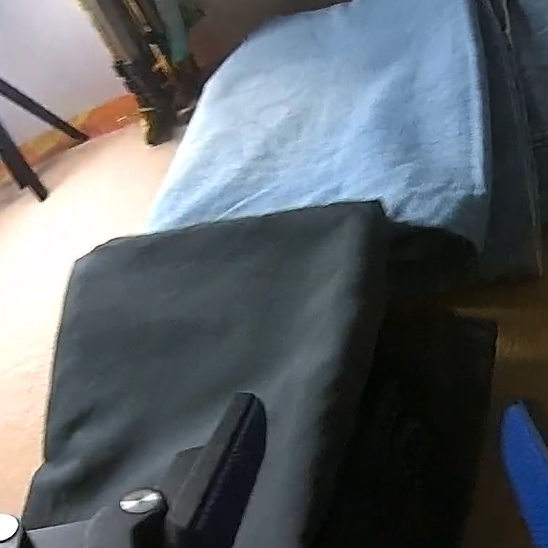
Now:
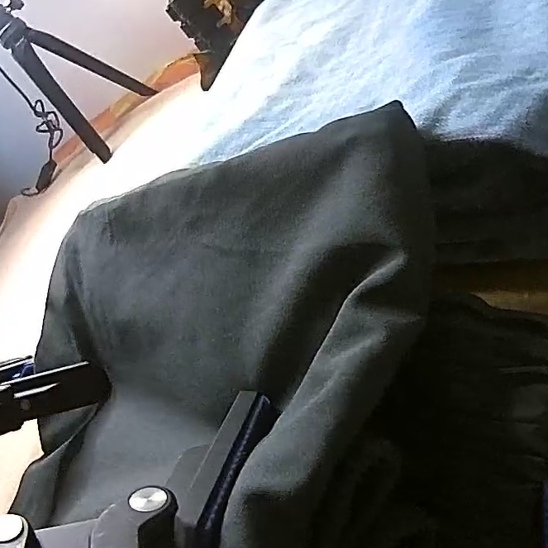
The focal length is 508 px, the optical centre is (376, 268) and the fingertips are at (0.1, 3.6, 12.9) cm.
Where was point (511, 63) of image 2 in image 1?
[438, 174]
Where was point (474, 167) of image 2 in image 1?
[413, 236]
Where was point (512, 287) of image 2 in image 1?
[424, 300]
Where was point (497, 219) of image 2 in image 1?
[422, 265]
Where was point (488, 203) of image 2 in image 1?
[419, 257]
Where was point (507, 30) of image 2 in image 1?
[431, 147]
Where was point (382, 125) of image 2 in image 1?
[370, 214]
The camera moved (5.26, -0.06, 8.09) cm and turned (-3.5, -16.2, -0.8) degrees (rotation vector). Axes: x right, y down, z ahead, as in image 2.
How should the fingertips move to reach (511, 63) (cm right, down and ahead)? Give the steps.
Match in image 1: (438, 174)
Lens distortion: too large to triangulate
Depth by eye ≈ 11.9 cm
Right of the camera ≈ 3.4 cm
Down from the camera ≈ -5.3 cm
Offset = (right, down, depth) − fingertips = (3.4, -5.3, 11.9) − (0.1, 3.6, 12.9) = (3.3, -8.9, -1.0) cm
Would closing now pinch that exact spot? no
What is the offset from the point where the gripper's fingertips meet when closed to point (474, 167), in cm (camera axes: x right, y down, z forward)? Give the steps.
Match in image 1: (413, 236)
Lens distortion: small
Corrected for the turn = (413, 236) rotated by (3.5, 16.2, 0.8) degrees = (566, 203)
Shift in x = 566 − 474 = 92 px
Pixels from centre = 566 − 376 = 190 px
Depth = (focal length × move right − pixels from centre × move ahead) / shift = (508 × 5.26 − 190 × 8.09) / 92 = (2672.08 − 1537.1) / 92 = 1134.98 / 92 = 12.3 cm
Right of the camera = (x − centre x) × depth / focal length = (474 − 376) × 12.3 / 508 = 2.4 cm
Down from the camera = (y − centre y) × depth / focal length = (167 − 268) × 12.3 / 508 = -2.4 cm
Offset = (right, down, depth) − fingertips = (2.4, -2.4, 12.3) − (0.1, 3.6, 12.9) = (2.3, -6.0, -0.6) cm
Would closing now pinch that exact spot? no
